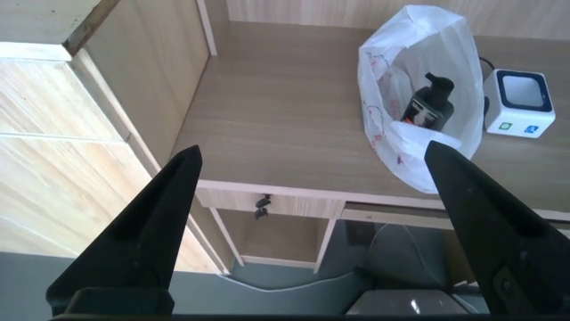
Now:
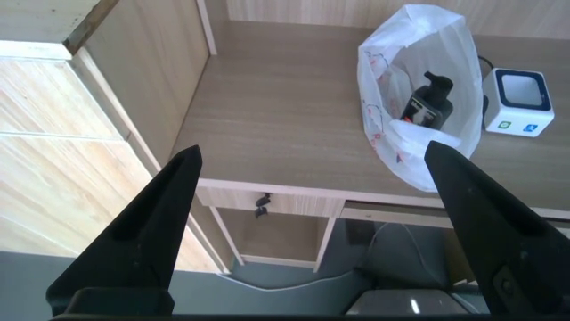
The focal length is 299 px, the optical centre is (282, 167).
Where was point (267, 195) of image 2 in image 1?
[267, 197]
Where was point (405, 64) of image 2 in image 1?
[406, 65]
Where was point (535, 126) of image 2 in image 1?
[536, 127]
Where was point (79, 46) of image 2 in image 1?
[79, 48]
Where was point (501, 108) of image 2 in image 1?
[502, 109]
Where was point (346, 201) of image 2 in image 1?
[347, 203]
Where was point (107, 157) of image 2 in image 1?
[107, 158]
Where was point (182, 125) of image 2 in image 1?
[182, 126]
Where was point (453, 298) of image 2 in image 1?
[454, 298]
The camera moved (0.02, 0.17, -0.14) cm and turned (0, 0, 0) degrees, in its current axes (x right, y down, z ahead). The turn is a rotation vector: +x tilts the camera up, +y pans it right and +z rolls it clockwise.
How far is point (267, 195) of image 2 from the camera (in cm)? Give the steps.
Match in image 1: (267, 197)
Lens distortion: small
With the camera's turn undone = (267, 197) rotated by (0, 0, 0) degrees = (267, 197)
Disparity in y = 197 - 195 = 2 px, too small to triangulate
Depth ≈ 54.1 cm
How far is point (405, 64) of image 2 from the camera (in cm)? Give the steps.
Match in image 1: (406, 65)
Lens distortion: small
With the camera's turn undone = (406, 65) rotated by (0, 0, 0) degrees = (406, 65)
Disparity in x = 406 - 405 = 1 px, too small to triangulate
Depth ≈ 61.9 cm
